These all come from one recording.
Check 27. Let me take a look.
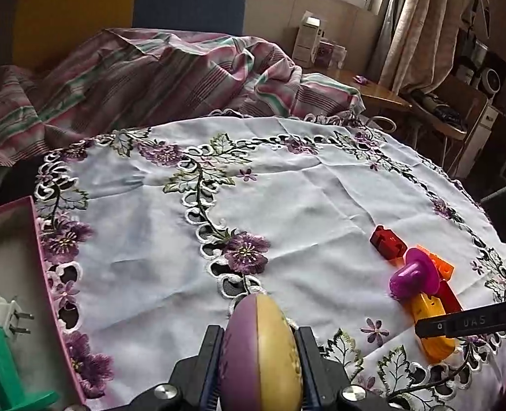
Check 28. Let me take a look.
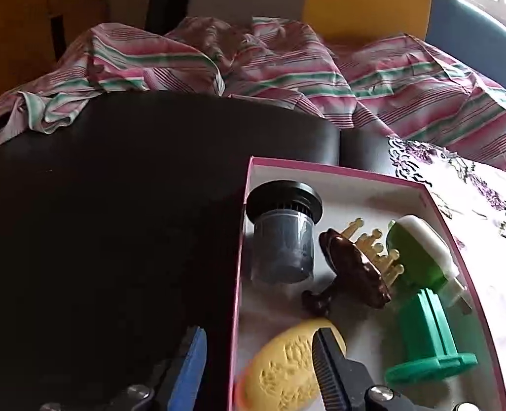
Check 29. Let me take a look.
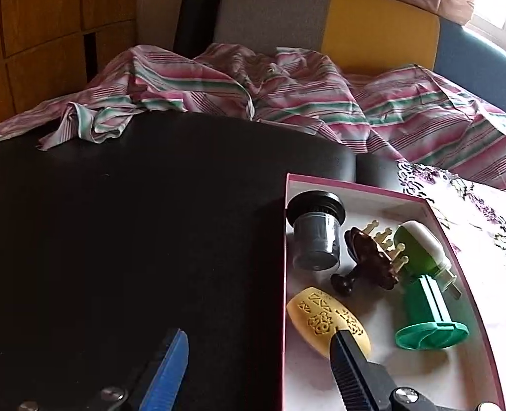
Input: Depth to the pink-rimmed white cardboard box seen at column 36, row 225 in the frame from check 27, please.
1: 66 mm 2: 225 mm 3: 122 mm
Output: 2
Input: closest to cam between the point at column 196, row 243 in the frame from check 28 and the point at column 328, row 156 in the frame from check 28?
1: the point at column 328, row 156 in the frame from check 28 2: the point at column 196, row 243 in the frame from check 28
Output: 2
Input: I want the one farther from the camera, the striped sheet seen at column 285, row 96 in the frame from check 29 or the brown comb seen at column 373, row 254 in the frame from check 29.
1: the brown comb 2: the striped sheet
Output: 2
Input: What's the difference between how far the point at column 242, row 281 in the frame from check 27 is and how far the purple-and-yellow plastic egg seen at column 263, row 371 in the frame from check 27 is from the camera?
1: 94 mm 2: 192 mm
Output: 2
